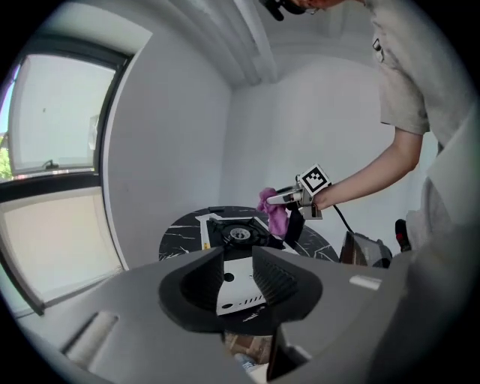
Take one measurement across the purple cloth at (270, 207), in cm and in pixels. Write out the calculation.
Actual size ≈ 16.1 cm
Edges: (261, 191), (285, 233)
Apparent size = √((285 − 261)² + (233 − 191)²) = 48 px
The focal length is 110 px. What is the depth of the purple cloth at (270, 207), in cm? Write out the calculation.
Depth = focal length × actual size ÷ apparent size = 110 × 16.1 ÷ 48 = 36.9 cm
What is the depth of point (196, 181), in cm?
95.8
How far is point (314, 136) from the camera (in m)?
0.833
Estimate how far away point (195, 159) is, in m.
0.883
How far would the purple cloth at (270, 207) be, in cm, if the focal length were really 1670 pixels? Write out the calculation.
Depth = focal length × actual size ÷ apparent size = 1670 × 16.1 ÷ 48 = 560.1 cm
